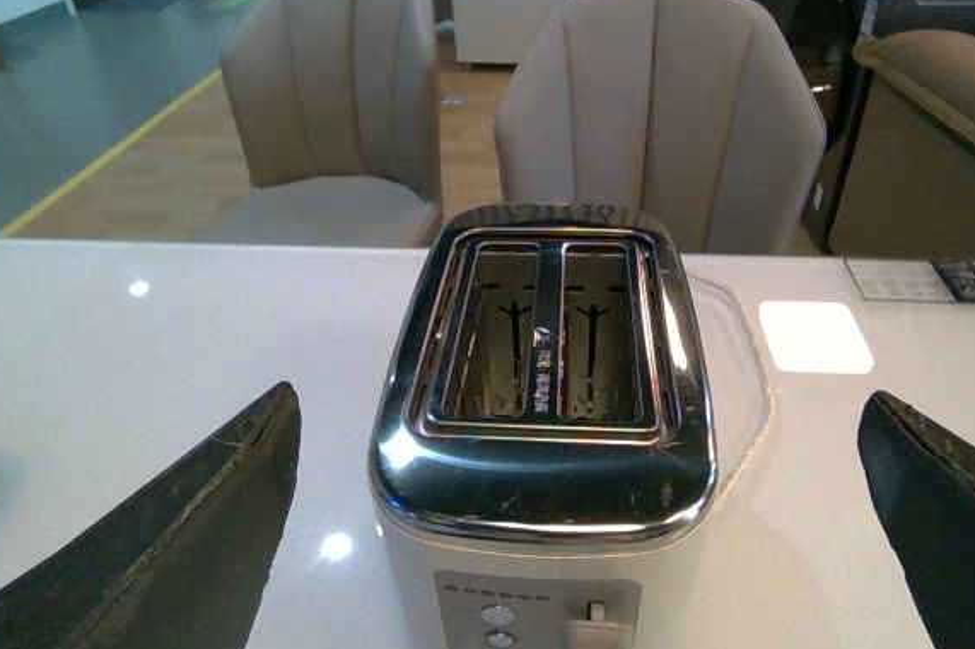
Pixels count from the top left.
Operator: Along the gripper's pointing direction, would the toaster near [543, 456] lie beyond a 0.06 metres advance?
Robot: Yes.
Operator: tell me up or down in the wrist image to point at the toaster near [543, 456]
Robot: Down.
